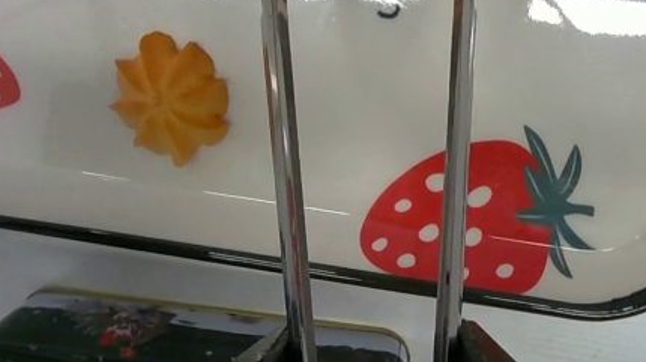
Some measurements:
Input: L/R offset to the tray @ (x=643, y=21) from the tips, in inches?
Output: With respect to the gripper tips, the lateral displacement of the tray @ (x=643, y=21) is 3.4 inches right.
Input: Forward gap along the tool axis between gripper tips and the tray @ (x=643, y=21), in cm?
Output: The approach-axis offset between the TCP and the tray @ (x=643, y=21) is 10.2 centimetres.
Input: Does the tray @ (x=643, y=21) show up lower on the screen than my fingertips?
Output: No.
